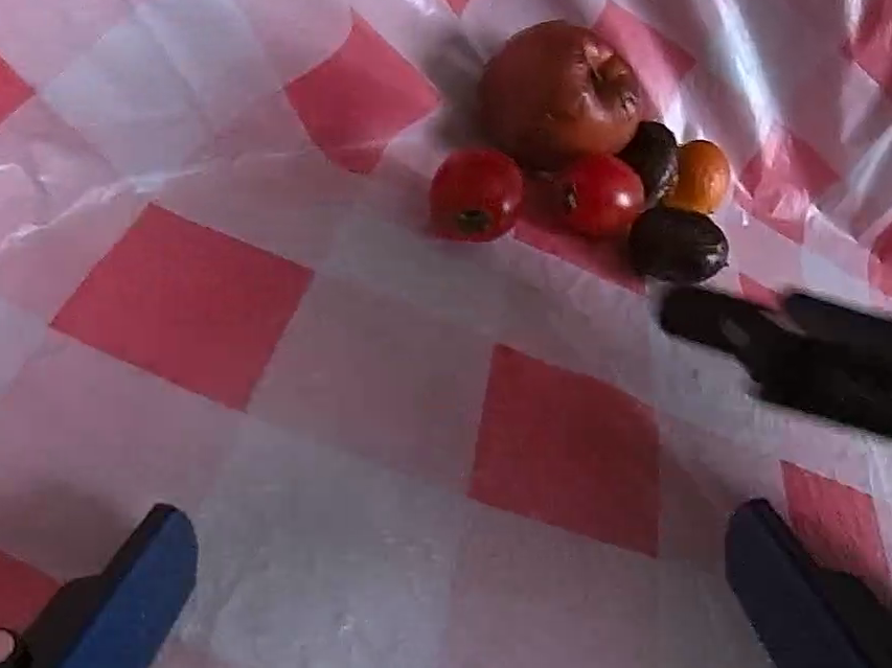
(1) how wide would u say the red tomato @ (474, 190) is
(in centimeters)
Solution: 3.1
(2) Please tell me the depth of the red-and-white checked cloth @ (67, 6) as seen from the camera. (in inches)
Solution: 4.6
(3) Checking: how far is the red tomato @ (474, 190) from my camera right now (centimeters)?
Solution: 20.5
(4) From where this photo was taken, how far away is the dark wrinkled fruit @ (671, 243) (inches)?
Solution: 9.4
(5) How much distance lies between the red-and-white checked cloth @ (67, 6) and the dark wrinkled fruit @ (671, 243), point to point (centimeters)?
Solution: 21.7
